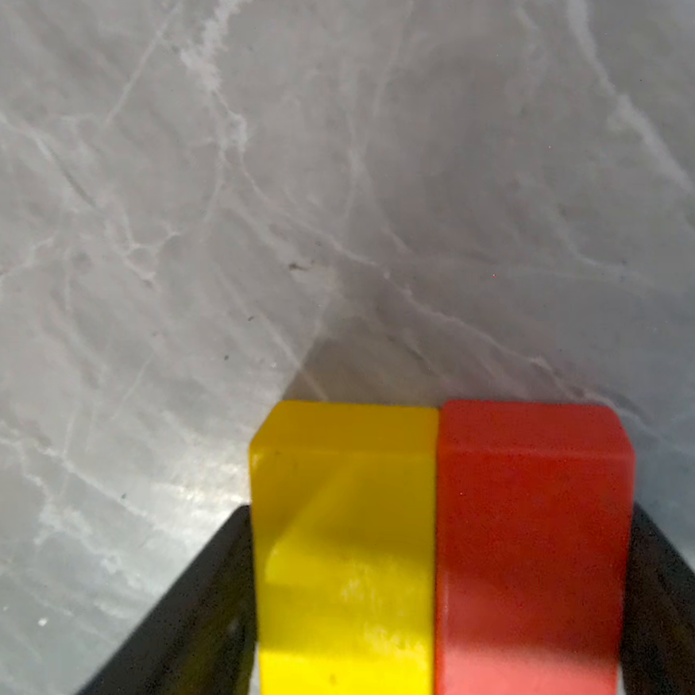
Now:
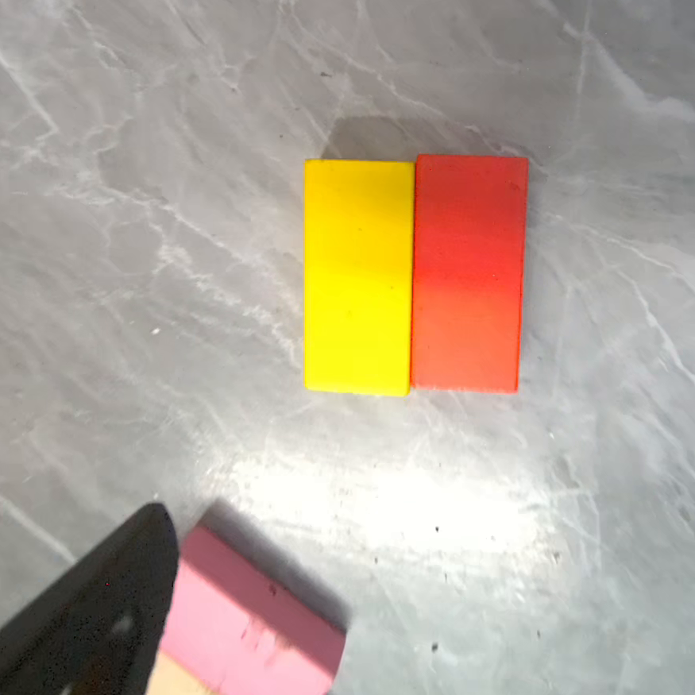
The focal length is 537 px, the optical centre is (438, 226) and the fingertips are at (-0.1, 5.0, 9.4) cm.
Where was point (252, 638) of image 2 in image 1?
out of view
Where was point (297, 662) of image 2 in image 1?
out of view
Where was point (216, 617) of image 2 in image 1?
out of view
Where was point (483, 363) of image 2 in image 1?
out of view
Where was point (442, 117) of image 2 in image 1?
[488, 343]
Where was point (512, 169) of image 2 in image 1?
[606, 446]
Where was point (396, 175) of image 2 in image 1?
[410, 436]
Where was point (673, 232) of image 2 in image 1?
out of view
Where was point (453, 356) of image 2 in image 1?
out of view
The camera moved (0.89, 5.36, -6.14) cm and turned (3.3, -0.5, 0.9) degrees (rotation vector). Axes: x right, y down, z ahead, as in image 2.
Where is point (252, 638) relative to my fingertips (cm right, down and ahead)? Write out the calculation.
Match in image 1: out of view, so can't triangulate
Depth by eye ≈ 16.2 cm
Right of the camera ≈ -5.6 cm
Down from the camera ≈ 11.7 cm
From the fingertips = (right, down, depth) − fingertips = (-5.6, 11.7, 16.2) − (-0.1, 5.0, 9.4) = (-5.5, 6.7, 6.8) cm
Between the fingers? no
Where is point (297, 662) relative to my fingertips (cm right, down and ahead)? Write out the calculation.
Match in image 1: out of view, so can't triangulate
Depth by eye ≈ 16.2 cm
Right of the camera ≈ -4.2 cm
Down from the camera ≈ 12.4 cm
From the fingertips = (right, down, depth) − fingertips = (-4.2, 12.4, 16.2) − (-0.1, 5.0, 9.4) = (-4.1, 7.4, 6.8) cm
Between the fingers? no
